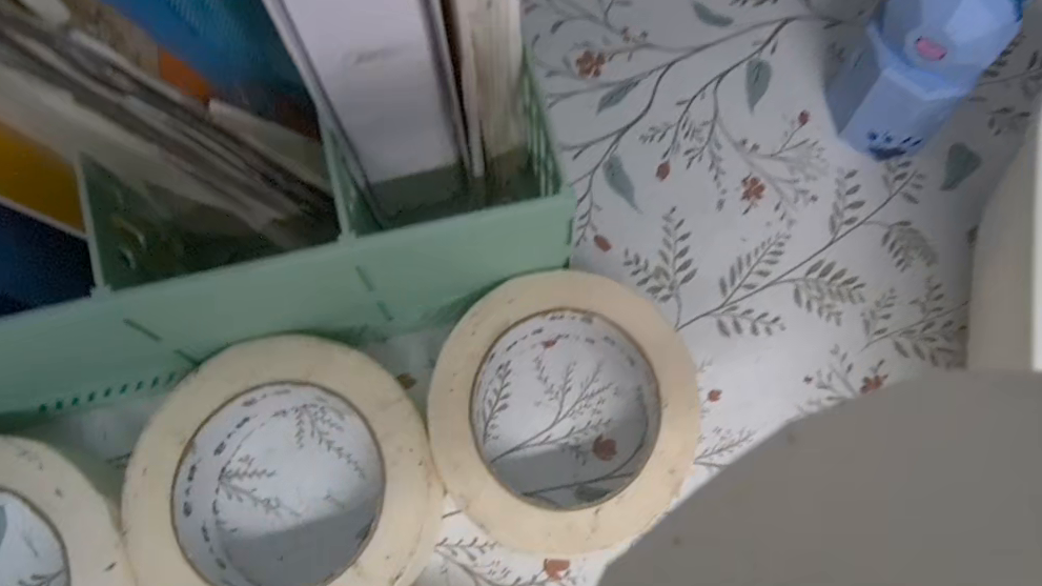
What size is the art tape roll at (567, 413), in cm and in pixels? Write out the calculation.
Real span ≈ 11.1 cm
Edges: (564, 270), (564, 554)
Span in pixels = 554 − 270 = 284 px
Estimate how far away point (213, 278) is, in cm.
23.7
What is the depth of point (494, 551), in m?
0.312
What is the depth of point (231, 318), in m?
0.266
